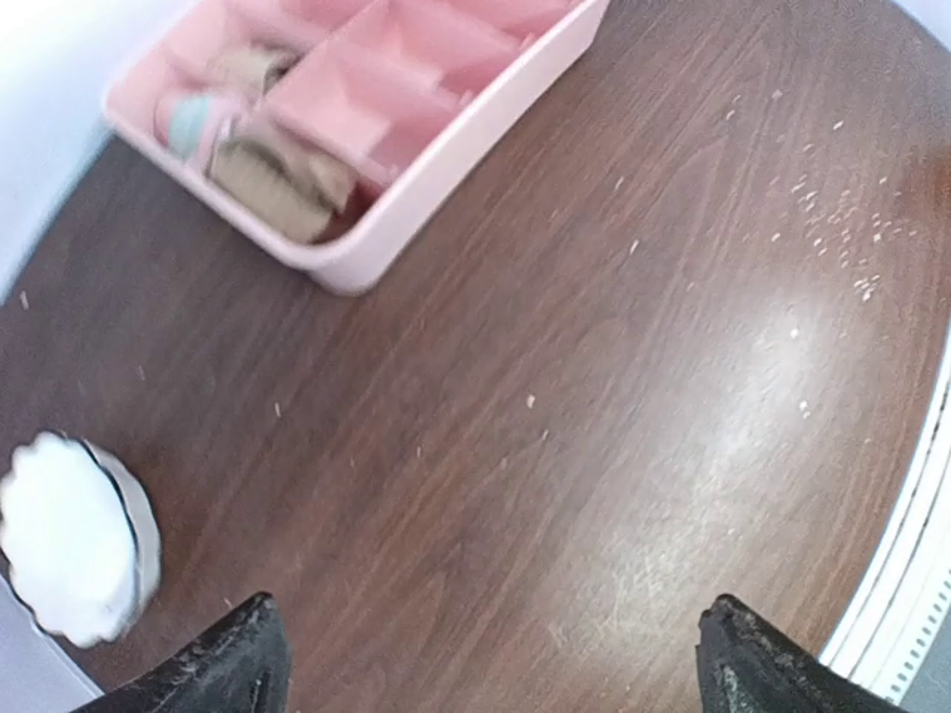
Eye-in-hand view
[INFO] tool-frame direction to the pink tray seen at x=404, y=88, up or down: up
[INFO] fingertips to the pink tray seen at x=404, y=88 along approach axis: 256 mm
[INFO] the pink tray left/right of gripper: left
